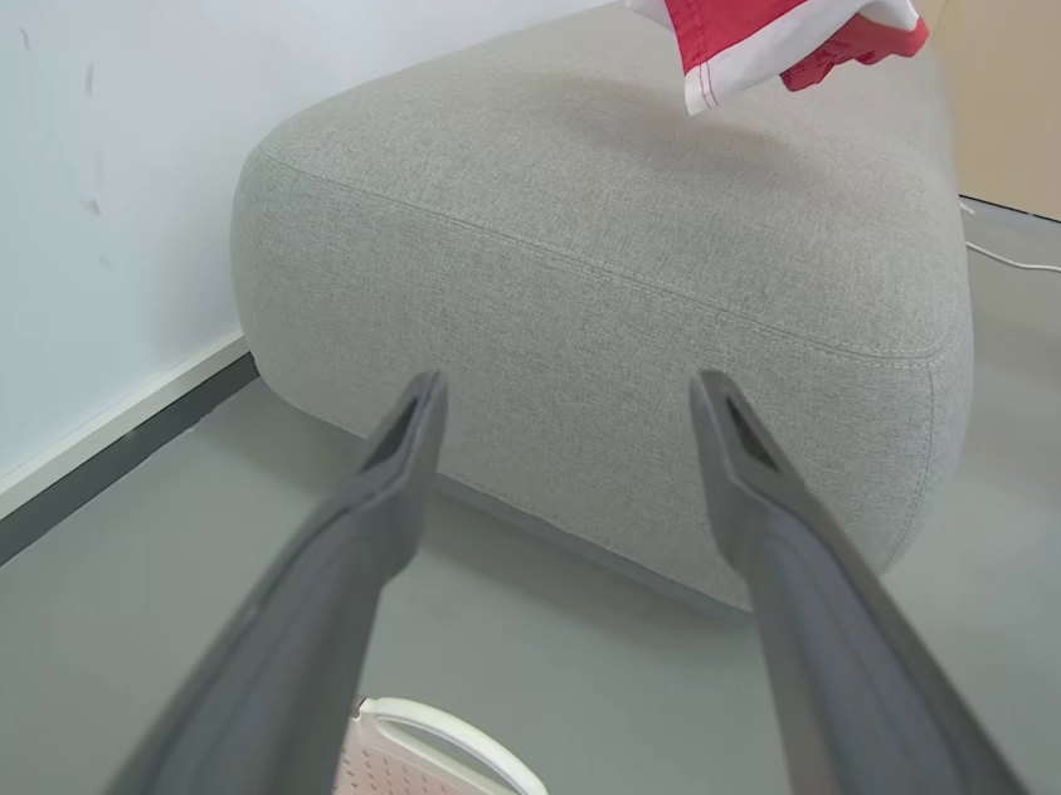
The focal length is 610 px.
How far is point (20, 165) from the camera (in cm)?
41.1
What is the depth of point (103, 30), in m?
0.428
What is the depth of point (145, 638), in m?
0.459
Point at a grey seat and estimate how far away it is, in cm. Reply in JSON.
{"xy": [614, 229], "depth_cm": 38.0}
